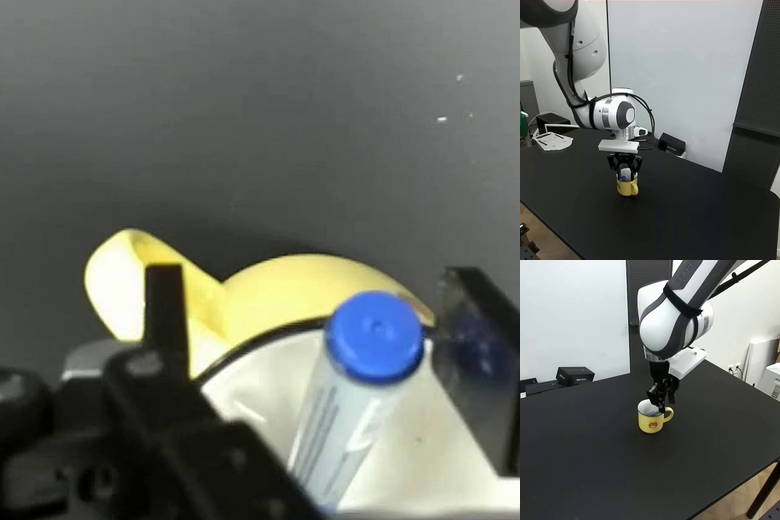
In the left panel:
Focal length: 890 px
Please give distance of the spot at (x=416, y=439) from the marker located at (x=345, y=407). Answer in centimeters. 3.5 cm.
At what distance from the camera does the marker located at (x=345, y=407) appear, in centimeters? 17.8 cm.
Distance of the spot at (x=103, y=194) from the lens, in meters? 0.269 m.
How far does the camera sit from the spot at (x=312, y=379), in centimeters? 18.9 cm.
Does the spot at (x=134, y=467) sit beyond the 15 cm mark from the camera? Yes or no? No.
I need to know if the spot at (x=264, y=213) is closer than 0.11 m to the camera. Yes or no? No.
